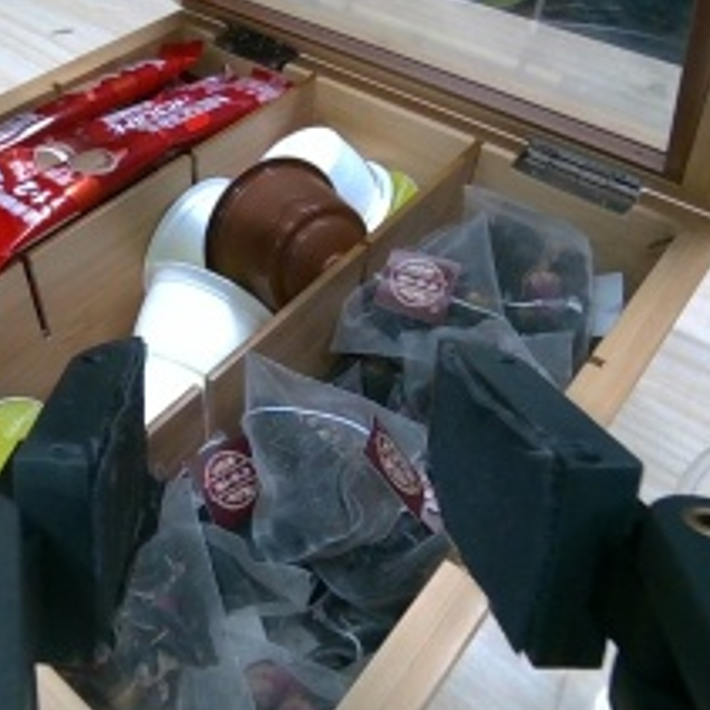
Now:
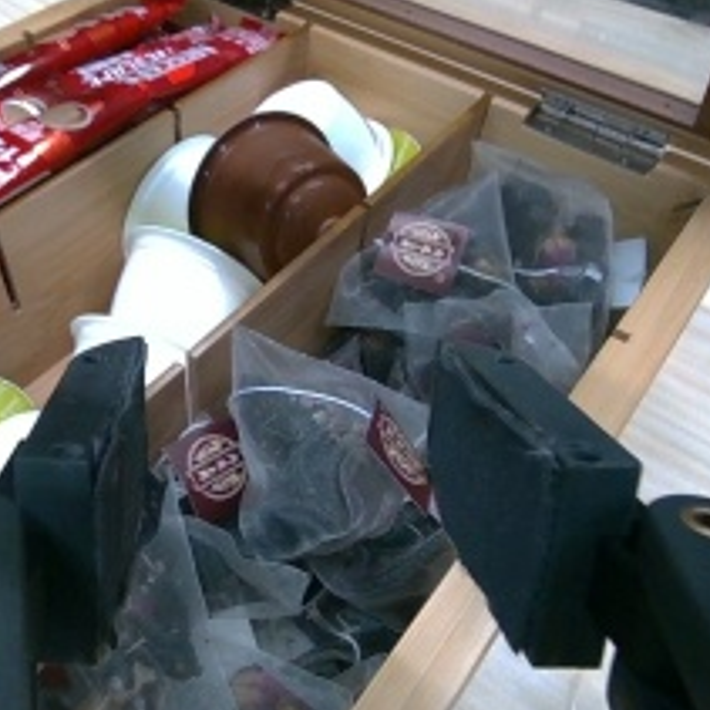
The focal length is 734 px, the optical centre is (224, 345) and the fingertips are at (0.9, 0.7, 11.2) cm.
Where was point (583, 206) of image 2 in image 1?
[566, 244]
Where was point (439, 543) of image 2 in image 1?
[432, 548]
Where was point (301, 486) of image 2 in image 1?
[307, 495]
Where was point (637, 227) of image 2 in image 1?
[616, 262]
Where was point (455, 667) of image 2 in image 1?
[442, 653]
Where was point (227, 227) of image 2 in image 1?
[239, 262]
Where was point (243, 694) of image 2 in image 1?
[257, 684]
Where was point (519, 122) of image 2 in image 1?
[508, 166]
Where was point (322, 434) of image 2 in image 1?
[326, 449]
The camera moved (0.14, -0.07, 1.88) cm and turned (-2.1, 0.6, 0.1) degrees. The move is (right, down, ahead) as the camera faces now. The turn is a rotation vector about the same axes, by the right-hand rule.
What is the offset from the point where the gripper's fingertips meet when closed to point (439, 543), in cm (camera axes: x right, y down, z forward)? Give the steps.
In image 1: (432, 548)
Lens distortion: small
Corrected for the turn = (432, 548) rotated by (2.1, -0.6, -0.1) degrees = (422, 518)
Disparity in y = 518 - 543 = -25 px
Pixels from centre = 518 - 345 = 173 px
Depth = (focal length * move down - pixels from centre * move ahead) / disparity = (734 * (-0.07) - 173 * 1.88) / (-25) = (-51.38 - 325.24) / (-25) = -376.62 / (-25) = 15.1 cm
Right of the camera = (x - centre x) * depth / focal length = (439 - 224) * 15.1 / 734 = 4.4 cm
Down from the camera = (y - centre y) * depth / focal length = (543 - 345) * 15.1 / 734 = 4.1 cm
Offset = (right, down, depth) - fingertips = (4.4, 4.1, 15.1) - (0.9, 0.7, 11.2) = (3.5, 3.4, 3.9) cm
Between the fingers? no
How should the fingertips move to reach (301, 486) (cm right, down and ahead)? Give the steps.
In image 1: (307, 495)
Lens distortion: small
Corrected for the turn = (307, 495) rotated by (2.1, -0.6, -0.1) degrees = (299, 467)
Disparity in y = 467 - 486 = -19 px
Pixels from centre = 467 - 345 = 122 px
Depth = (focal length * move down - pixels from centre * move ahead) / disparity = (734 * (-0.07) - 122 * 1.88) / (-19) = (-51.38 - 229.36) / (-19) = -280.74 / (-19) = 14.8 cm
Right of the camera = (x - centre x) * depth / focal length = (301 - 224) * 14.8 / 734 = 1.6 cm
Down from the camera = (y - centre y) * depth / focal length = (486 - 345) * 14.8 / 734 = 2.8 cm
Offset = (right, down, depth) - fingertips = (1.6, 2.8, 14.8) - (0.9, 0.7, 11.2) = (0.7, 2.1, 3.6) cm
Between the fingers? no
